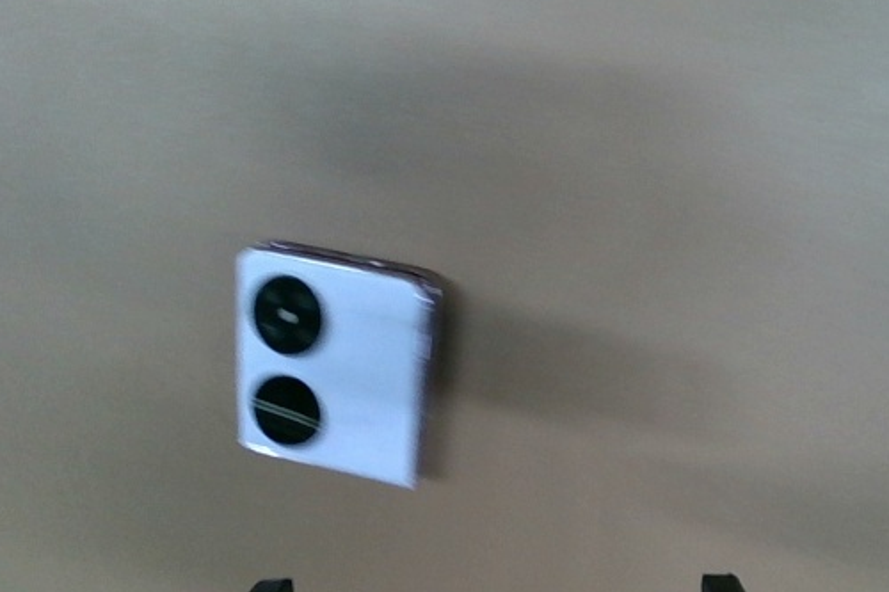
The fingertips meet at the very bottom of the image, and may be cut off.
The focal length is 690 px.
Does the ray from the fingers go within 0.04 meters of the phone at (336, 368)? No
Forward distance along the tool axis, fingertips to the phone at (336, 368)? Approximately 97 millimeters.
